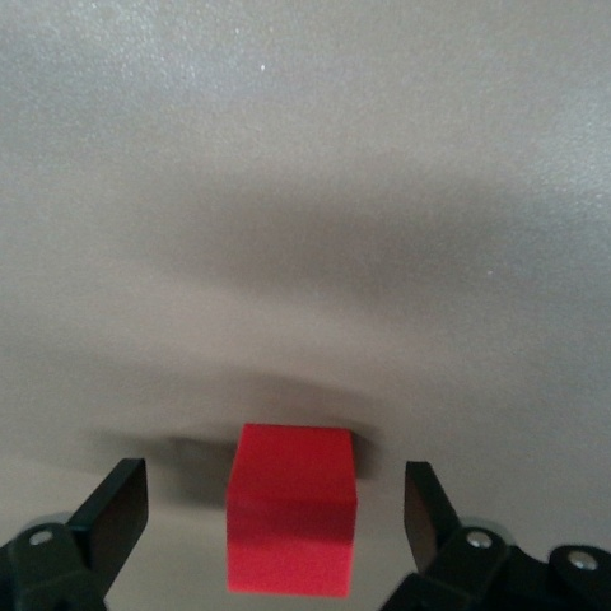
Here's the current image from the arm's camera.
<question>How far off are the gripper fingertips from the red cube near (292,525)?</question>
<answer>Roughly 3.5 centimetres.</answer>
